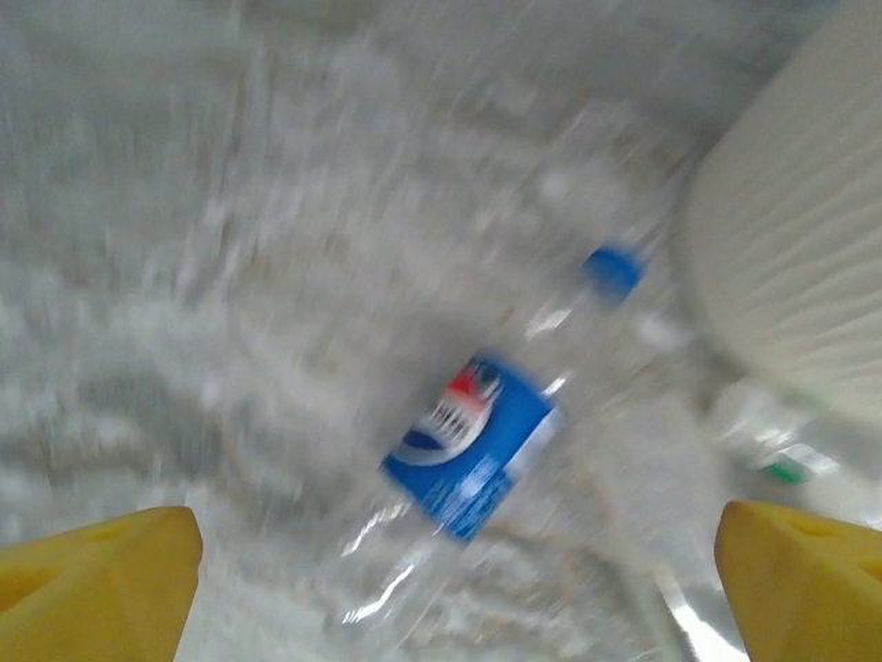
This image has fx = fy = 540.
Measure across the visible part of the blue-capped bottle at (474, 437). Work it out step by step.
True span ≈ 25.1 cm
Opposite edges: (331, 626), (619, 248)
Span in pixels = sqrt((619 - 331)^2 + (626 - 248)^2) = 475 px
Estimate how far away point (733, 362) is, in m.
0.322
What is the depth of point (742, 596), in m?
0.086
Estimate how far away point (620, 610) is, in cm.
29.2
